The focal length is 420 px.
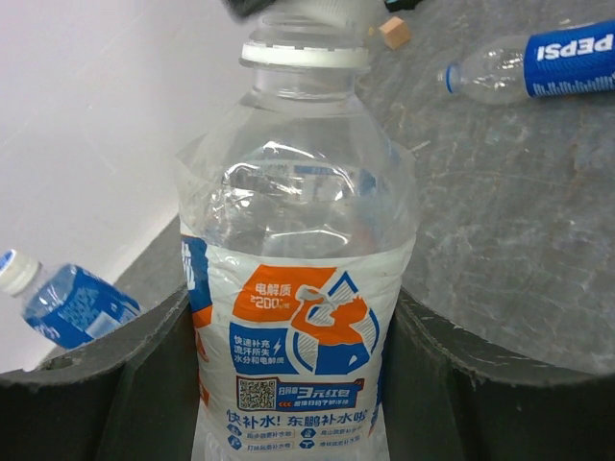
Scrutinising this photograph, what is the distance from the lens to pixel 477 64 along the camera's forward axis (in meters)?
0.417

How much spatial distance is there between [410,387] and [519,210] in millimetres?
300

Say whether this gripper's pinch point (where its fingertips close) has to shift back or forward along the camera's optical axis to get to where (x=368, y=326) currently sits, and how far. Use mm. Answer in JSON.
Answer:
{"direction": "back", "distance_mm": 47}

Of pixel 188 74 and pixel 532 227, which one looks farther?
pixel 188 74

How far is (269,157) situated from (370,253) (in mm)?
32

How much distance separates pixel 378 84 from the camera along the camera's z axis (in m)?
0.582

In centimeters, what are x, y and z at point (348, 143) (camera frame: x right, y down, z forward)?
(1.0, -2.0, 9.7)

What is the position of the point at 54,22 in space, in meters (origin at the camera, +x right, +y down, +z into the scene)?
(-0.327, -0.268, 0.524)

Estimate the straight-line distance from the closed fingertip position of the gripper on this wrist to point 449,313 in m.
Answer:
0.217

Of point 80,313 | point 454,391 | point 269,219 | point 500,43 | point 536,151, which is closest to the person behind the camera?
point 454,391

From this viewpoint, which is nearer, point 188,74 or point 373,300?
point 373,300

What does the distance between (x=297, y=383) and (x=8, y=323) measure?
67.2 centimetres

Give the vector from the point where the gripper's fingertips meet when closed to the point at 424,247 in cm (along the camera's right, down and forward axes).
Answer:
(11.0, -0.4, 22.8)

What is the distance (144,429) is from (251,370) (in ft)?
0.113

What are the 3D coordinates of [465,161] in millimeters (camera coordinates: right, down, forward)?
(156, -68, 413)

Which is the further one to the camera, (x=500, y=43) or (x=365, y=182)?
(x=500, y=43)

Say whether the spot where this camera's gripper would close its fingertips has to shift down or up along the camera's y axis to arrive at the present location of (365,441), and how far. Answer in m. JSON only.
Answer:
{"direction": "down", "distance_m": 0.045}

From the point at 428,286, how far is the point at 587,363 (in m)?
0.123

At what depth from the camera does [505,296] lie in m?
0.312

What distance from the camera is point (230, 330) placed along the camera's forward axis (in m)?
0.101

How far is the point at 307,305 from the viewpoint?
9.7cm

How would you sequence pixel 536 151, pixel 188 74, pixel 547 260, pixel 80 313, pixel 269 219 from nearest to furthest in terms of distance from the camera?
pixel 269 219 → pixel 547 260 → pixel 80 313 → pixel 536 151 → pixel 188 74

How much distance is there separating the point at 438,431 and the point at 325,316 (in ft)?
0.112

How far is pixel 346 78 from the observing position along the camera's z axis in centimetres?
9.6

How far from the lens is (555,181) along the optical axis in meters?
0.347

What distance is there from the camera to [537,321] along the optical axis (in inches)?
11.41

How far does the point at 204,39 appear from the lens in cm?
63.7
